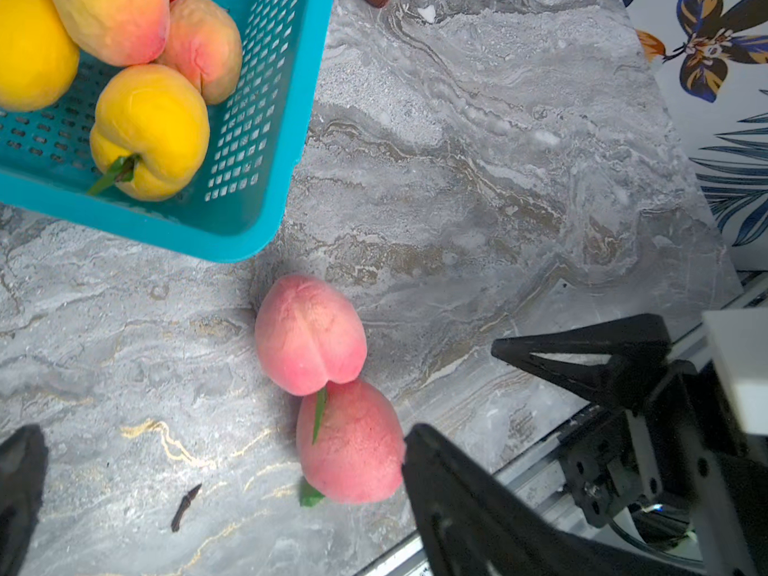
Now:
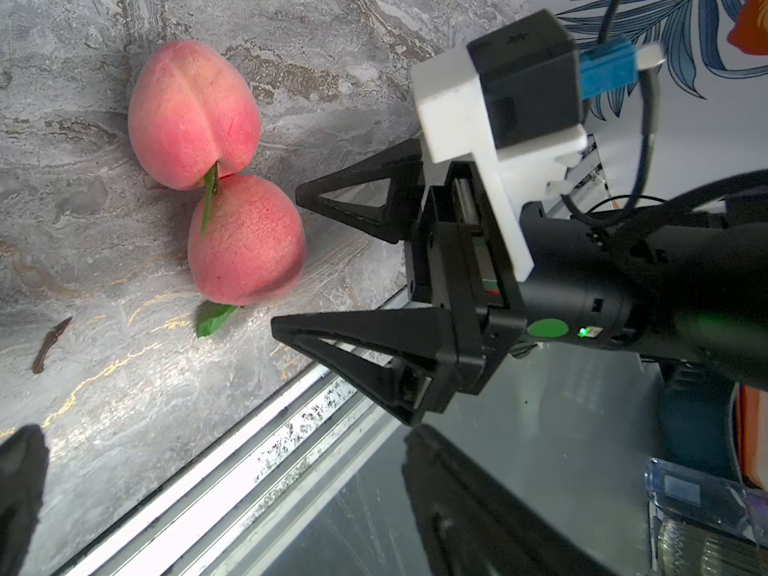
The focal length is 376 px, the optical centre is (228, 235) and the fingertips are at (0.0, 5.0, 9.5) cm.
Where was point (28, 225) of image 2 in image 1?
[174, 407]
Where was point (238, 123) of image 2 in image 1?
[348, 362]
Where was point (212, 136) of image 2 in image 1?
[325, 370]
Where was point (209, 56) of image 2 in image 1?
[325, 303]
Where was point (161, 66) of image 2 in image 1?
[285, 307]
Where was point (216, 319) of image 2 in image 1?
[319, 498]
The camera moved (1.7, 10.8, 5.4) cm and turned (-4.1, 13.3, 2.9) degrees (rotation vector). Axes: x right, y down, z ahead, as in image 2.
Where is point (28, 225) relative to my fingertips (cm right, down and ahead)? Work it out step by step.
Same point in image 1: (174, 407)
Lens distortion: small, but non-square pixels can throw off triangulation
Depth by eye ≈ 21.6 cm
Right of the camera = (x - centre x) × depth / focal length = (28 - 228) × 21.6 / 376 = -11.5 cm
Down from the camera = (y - centre y) × depth / focal length = (225 - 235) × 21.6 / 376 = -0.6 cm
From the fingertips = (right, down, depth) - fingertips = (-11.5, -0.6, 21.6) - (0.0, 5.0, 9.5) = (-11.5, -5.6, 12.1) cm
Would closing now pinch that exact spot? no
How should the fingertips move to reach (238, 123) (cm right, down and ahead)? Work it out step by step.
Same point in image 1: (348, 362)
Lens distortion: small, but non-square pixels can throw off triangulation
Depth by eye ≈ 20.2 cm
Right of the camera ≈ 0.5 cm
Down from the camera ≈ -5.6 cm
From the fingertips = (right, down, depth) - fingertips = (0.5, -5.6, 20.2) - (0.0, 5.0, 9.5) = (0.5, -10.6, 10.7) cm
Would closing now pinch that exact spot? no
